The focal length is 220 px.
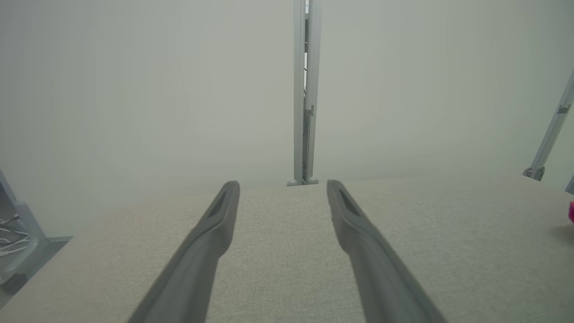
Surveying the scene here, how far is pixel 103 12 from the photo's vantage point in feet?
1.78

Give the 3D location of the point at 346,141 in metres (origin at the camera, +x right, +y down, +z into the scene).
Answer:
(0.207, -0.097, 0.782)

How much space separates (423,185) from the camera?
1.634ft

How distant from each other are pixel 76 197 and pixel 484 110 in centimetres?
150.2

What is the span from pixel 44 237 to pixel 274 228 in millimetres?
1047

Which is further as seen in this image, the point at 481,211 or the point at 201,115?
the point at 201,115

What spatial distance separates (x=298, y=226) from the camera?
362mm

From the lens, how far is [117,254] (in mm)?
323

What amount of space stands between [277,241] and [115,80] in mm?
665

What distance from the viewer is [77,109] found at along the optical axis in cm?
63.1

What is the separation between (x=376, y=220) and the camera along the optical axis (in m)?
0.37

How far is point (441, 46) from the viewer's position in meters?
0.68

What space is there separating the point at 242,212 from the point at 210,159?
39.7 cm

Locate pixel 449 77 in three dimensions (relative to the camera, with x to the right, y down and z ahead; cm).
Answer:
(53.7, -30.6, 71.7)

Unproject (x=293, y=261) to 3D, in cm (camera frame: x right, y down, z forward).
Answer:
(0.8, 12.5, 29.5)

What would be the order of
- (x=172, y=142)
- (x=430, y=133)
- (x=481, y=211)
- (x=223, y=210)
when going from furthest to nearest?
(x=430, y=133) > (x=172, y=142) > (x=481, y=211) > (x=223, y=210)

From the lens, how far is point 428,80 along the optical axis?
2.348 feet

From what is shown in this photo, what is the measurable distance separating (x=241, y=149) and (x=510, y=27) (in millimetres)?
961

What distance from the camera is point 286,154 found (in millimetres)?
768

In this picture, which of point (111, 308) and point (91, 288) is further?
point (91, 288)

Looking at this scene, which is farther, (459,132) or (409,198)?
(459,132)

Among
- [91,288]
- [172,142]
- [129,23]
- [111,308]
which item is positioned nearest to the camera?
[111,308]

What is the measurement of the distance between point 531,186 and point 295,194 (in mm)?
568
